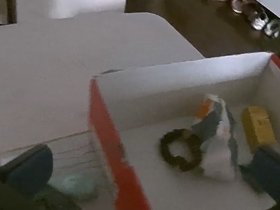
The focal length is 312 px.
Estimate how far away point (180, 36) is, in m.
0.635
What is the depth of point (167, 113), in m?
0.439
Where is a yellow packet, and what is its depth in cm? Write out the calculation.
Position in the image: (260, 129)
Edges: (244, 131), (271, 123)
Size in pixels = sqrt((271 - 244)^2 + (131 - 123)^2) = 28 px
Real size ≈ 4.2 cm
Depth = focal length * real size / size in pixels = 312 * 4.2 / 28 = 46.8 cm
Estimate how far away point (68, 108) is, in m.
0.441
